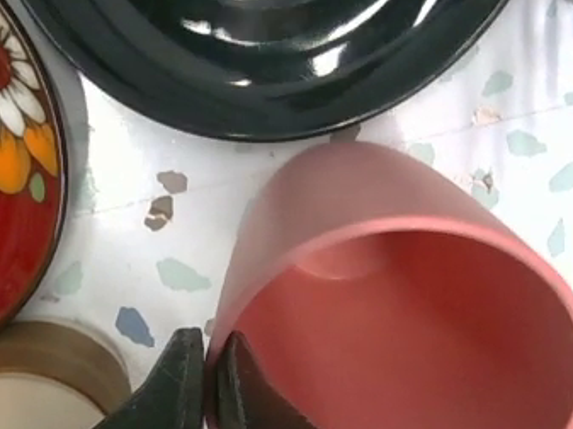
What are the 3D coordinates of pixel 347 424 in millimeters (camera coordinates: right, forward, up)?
(16, 175, -55)

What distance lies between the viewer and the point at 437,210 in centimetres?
12.9

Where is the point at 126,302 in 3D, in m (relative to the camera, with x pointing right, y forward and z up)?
(-0.059, 0.243, -0.032)

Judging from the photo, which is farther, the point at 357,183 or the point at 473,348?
the point at 473,348

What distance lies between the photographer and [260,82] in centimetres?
20.3

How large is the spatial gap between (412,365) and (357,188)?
6.5cm

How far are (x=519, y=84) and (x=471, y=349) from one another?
93 mm

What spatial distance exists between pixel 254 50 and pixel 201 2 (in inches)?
0.82

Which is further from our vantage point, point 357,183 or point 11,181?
point 11,181

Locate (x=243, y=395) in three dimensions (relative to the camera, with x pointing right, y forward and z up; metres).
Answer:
(-0.006, 0.100, -0.027)

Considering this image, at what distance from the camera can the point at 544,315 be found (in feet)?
0.493

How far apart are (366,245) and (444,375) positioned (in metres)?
0.061

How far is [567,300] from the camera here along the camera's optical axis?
0.436 feet

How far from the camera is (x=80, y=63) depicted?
0.185 m

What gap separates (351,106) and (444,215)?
0.085 meters

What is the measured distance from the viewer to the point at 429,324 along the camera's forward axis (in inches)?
7.85

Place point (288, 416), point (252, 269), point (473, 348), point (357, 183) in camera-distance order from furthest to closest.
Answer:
point (473, 348) > point (357, 183) > point (252, 269) > point (288, 416)

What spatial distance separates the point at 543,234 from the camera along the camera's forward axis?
0.248 meters

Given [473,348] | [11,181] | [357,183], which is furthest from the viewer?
[11,181]

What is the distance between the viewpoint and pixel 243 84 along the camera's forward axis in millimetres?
202

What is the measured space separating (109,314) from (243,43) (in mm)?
110

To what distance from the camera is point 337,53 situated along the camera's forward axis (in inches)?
8.09

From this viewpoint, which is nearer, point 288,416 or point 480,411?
point 288,416
